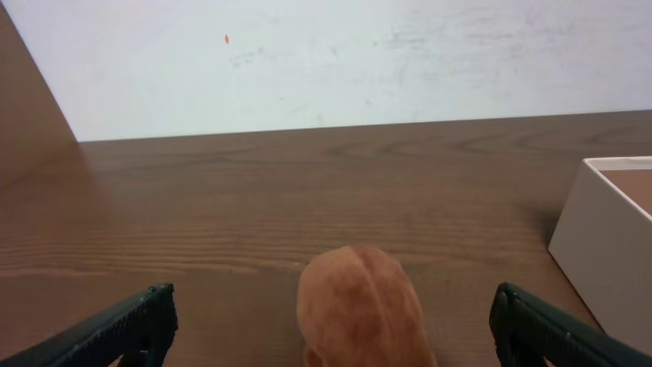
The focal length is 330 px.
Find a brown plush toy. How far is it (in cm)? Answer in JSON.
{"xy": [359, 307], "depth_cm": 19.5}
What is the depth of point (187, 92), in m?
0.588
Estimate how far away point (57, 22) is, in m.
0.537
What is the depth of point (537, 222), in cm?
35.9
